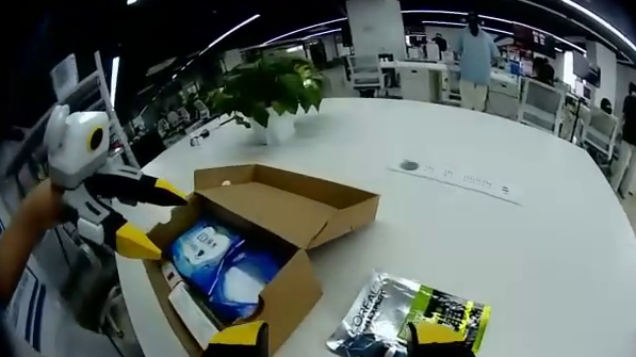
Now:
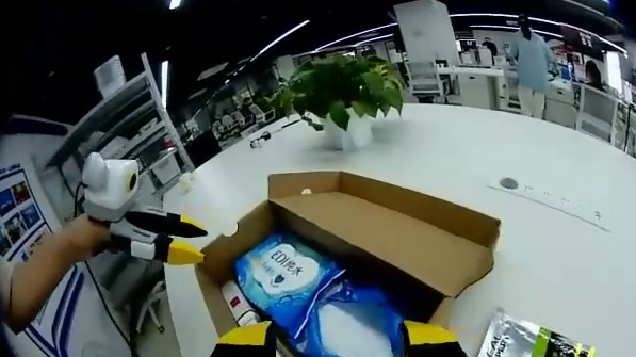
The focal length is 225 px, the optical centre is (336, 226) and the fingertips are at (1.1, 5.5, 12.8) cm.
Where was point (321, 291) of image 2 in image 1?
[227, 257]
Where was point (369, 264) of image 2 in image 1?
[262, 235]
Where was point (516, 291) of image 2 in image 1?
[399, 254]
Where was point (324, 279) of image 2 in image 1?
[229, 248]
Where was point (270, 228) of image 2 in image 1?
[197, 215]
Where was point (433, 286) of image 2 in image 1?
[293, 242]
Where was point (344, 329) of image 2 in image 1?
[240, 283]
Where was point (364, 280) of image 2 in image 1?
[258, 247]
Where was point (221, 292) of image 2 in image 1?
[160, 271]
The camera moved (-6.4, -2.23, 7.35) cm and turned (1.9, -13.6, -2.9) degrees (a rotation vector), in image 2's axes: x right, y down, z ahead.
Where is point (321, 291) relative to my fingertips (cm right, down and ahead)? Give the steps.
Same point in image 1: (227, 257)
Lens distortion: too large to triangulate
Depth by eye: about 22.9 cm
Right of the camera: about -1.6 cm
Down from the camera: about 6.8 cm
From the fingertips = (right, down, depth) - fingertips = (-1.6, 6.8, 22.9) - (1.1, 5.5, 12.8) = (-2.7, 1.3, 10.1) cm
Would closing now pinch that exact spot? no
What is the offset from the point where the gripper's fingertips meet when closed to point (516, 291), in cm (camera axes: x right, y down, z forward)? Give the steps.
Same point in image 1: (399, 254)
Lens distortion: too large to triangulate
Depth by eye: about 19.6 cm
Right of the camera: about 21.3 cm
Down from the camera: about 7.7 cm
From the fingertips = (right, down, depth) - fingertips = (21.3, 7.7, 19.6) - (1.1, 5.5, 12.8) = (20.2, 2.2, 6.8) cm
Would closing now pinch that exact spot? no
